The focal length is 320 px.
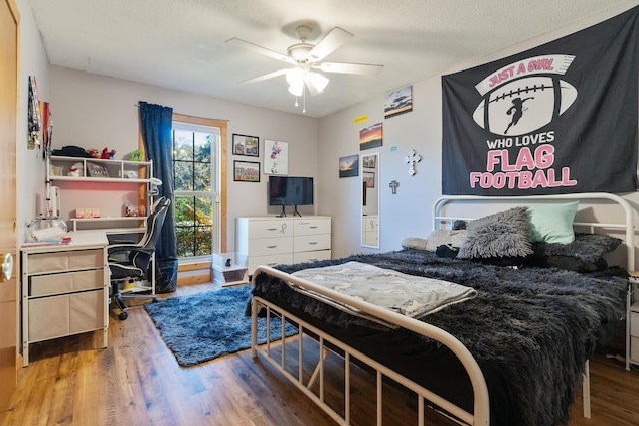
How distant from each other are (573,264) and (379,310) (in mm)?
1712

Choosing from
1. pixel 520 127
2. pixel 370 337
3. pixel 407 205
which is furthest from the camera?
pixel 407 205

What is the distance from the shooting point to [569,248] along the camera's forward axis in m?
2.17

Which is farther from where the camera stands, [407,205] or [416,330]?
[407,205]

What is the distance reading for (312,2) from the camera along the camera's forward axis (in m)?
2.21

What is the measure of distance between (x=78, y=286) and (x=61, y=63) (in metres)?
2.44

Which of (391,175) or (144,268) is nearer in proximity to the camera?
(144,268)

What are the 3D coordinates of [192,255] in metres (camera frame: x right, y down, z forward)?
(-1.68, 0.56, 4.28)

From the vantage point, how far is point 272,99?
427 centimetres

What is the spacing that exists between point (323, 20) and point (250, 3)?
0.55 meters

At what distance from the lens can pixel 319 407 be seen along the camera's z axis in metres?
1.63

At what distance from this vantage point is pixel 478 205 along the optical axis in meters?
3.06

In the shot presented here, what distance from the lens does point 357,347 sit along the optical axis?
1.29m

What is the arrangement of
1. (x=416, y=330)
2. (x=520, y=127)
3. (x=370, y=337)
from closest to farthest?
(x=416, y=330) → (x=370, y=337) → (x=520, y=127)

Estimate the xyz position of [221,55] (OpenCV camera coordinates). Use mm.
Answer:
(-913, -1470, 3017)

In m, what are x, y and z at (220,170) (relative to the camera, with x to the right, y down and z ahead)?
(-1.33, -0.57, 4.33)

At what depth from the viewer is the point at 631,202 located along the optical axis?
7.33 ft

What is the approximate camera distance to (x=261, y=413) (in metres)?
1.59

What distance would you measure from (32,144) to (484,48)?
369 cm

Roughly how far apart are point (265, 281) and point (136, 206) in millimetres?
2543

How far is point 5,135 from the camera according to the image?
1.35m

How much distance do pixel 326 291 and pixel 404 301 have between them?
1.07 ft
